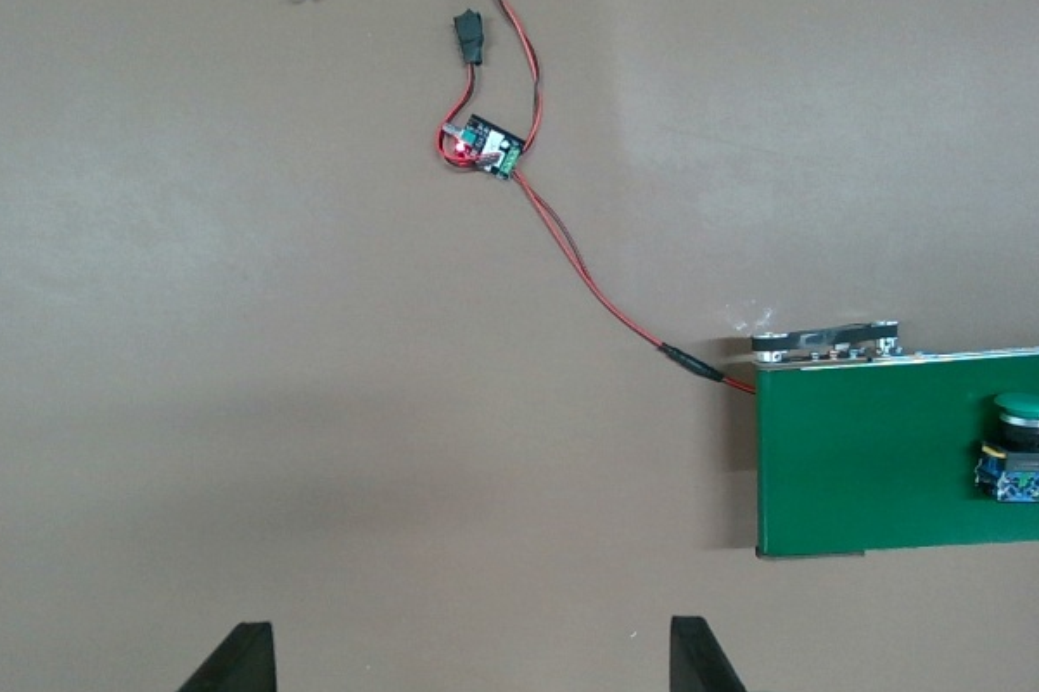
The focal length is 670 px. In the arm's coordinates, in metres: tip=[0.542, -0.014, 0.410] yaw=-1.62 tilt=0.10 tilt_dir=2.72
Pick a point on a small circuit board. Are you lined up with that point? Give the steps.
Small circuit board: at (491, 144)
Going straight down, the gripper lands at: (524, 365)
Offset right in the image ~ -0.024 m
Offset up in the image ~ 0.181 m
Image right, in the arm's axes = (cos(yaw), sin(yaw)) = (cos(-1.62), sin(-1.62)) = (-0.049, -0.999)
Image up, in the arm's axes = (-sin(yaw), cos(yaw)) = (0.999, -0.049)
Move = offset right * image right + offset up * image up = -0.024 * (-0.049, -0.999) + 0.181 * (0.999, -0.049) = (0.182, 0.015) m
Target = tip + move = (0.542, -0.014) + (0.182, 0.015) = (0.724, 0.001) m
Length of the move = sqrt(0.182**2 + 0.015**2) = 0.183 m
Lined up (within 0.02 m)? 0.183 >= 0.02, so no
